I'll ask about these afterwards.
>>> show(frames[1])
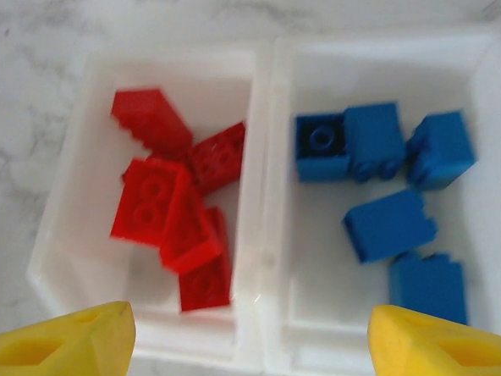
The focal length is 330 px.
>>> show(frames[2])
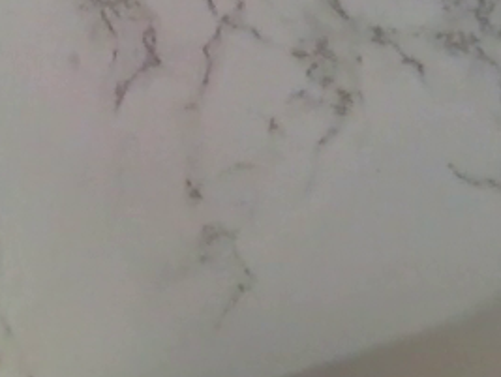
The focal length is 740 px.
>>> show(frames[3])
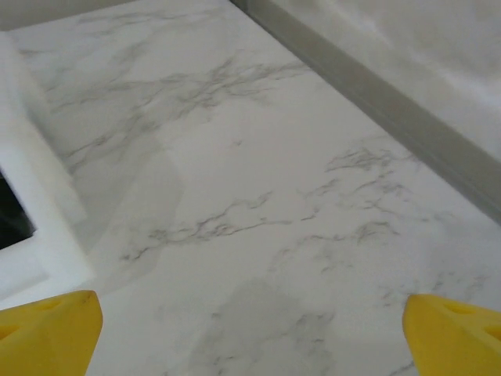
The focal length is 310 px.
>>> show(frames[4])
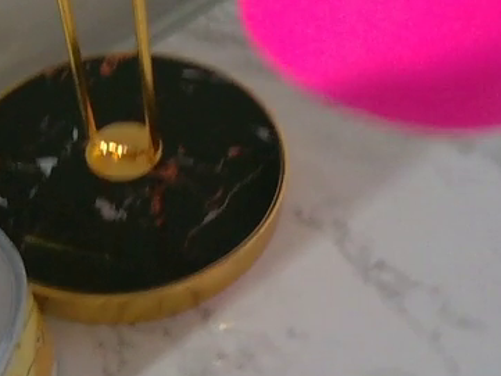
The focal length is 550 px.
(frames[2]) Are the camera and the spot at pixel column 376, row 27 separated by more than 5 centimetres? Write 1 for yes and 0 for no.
1
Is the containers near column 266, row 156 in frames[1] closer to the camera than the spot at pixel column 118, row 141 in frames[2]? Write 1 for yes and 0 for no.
0
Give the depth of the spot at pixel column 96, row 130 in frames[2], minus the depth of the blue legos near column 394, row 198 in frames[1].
-7.1 centimetres
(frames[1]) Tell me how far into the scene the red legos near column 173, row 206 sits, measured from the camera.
Approx. 18.3 centimetres
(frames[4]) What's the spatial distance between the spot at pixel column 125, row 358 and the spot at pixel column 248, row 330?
Approx. 5.0 centimetres
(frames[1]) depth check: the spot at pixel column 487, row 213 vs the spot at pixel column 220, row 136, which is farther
The spot at pixel column 220, row 136
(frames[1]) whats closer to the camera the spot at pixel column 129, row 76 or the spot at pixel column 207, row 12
The spot at pixel column 129, row 76
